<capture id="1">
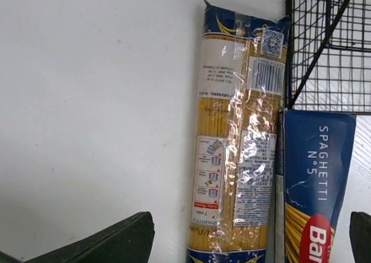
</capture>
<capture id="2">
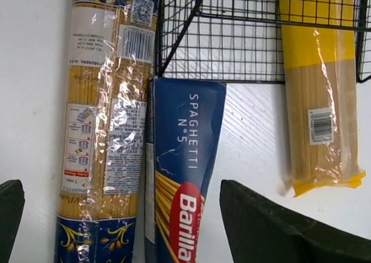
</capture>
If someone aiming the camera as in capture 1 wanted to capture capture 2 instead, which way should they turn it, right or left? right
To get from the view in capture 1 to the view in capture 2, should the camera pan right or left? right
